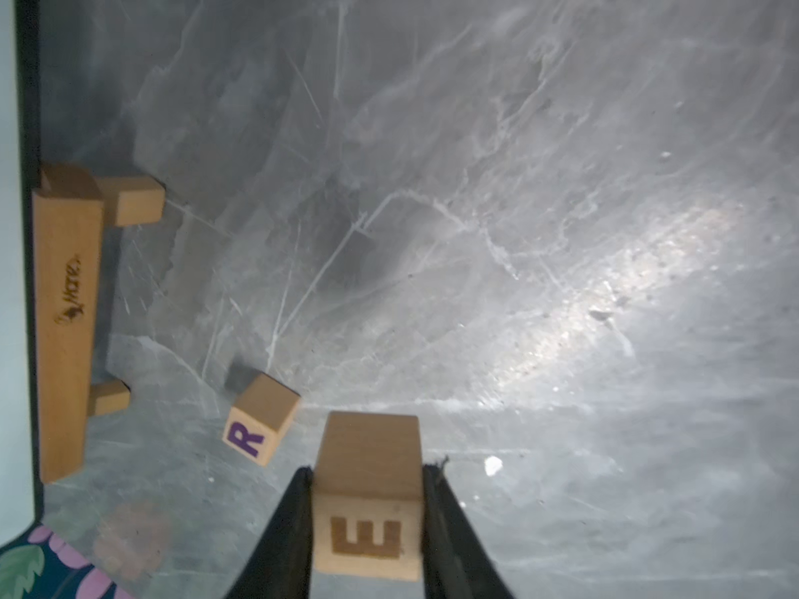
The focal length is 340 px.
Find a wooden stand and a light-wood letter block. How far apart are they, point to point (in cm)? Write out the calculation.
Wooden stand: pixel (82, 204), depth ≈ 13.0 cm
Light-wood letter block: pixel (368, 479), depth ≈ 8.1 cm
Offset in the image plane ≈ 13.2 cm
Depth offset = 13.0 − 8.1 = 4.9 cm
Total distance = √(offset in the image plane² + depth offset²) = √(13.2² + 4.9²) = 14.1 cm
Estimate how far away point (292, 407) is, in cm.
19.5
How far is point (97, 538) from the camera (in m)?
0.374
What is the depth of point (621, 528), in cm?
17.1
